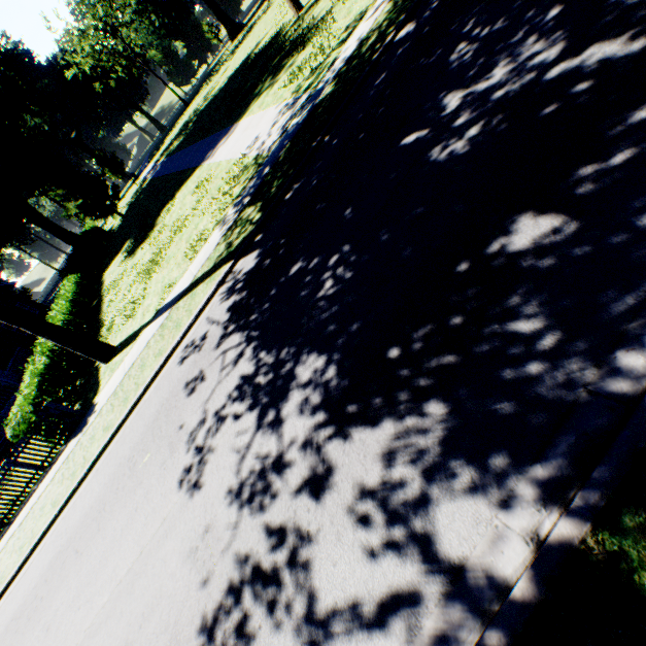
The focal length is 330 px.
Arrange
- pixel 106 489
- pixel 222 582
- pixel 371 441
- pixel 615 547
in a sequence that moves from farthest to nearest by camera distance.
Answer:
pixel 106 489, pixel 222 582, pixel 371 441, pixel 615 547

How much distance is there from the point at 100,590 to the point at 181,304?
7143mm

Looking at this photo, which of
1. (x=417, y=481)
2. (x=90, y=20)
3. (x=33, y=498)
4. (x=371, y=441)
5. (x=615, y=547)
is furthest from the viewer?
(x=90, y=20)

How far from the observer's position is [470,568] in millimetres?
2795

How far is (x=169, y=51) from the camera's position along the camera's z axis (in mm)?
74159

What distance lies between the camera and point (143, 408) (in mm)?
8973

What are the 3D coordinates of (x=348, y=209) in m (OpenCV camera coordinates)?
(0.53, -2.33, 6.77)

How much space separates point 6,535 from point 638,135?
18.8m

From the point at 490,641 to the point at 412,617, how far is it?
70cm

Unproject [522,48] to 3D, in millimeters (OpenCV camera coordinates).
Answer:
(3342, -4589, 5516)

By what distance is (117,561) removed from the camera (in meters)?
6.29

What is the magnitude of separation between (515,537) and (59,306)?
2605cm

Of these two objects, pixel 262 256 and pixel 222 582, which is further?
pixel 262 256

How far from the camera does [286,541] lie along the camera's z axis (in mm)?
4080

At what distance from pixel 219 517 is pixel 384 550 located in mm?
2889

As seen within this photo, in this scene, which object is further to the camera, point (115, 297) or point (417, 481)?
point (115, 297)

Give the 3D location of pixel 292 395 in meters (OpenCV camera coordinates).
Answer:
(-0.50, 1.15, 5.27)

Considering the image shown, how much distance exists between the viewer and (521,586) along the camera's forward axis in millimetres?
2452

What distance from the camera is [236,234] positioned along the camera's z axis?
10.3 m

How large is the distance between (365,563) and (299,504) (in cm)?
113

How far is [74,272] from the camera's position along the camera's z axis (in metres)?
27.5

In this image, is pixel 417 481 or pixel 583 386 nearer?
pixel 583 386

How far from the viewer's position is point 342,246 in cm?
629
